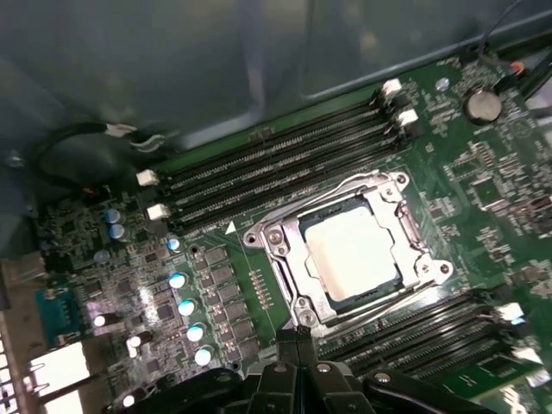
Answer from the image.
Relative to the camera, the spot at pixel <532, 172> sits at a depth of 20.3 cm.
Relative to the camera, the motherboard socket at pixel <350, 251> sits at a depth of 18.5 cm.
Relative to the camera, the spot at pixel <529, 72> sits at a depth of 22.9 cm.
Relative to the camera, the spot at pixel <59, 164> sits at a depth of 16.4 cm.
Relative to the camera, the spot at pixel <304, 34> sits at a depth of 14.8 cm.
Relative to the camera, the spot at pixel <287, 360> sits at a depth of 12.6 cm.
